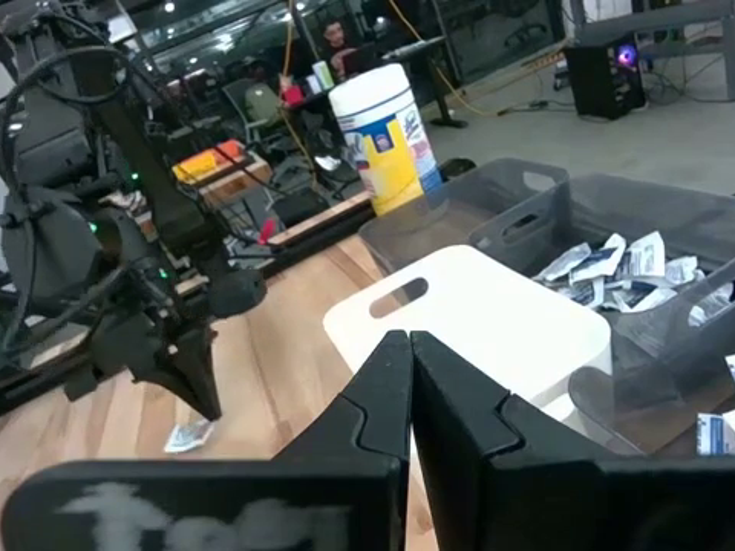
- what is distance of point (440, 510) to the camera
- 83 millimetres
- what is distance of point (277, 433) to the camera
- 435 millimetres
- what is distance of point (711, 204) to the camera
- 342 millimetres
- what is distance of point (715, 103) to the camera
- 2879 millimetres
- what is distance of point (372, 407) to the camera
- 71 millimetres
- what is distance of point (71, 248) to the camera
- 345 millimetres
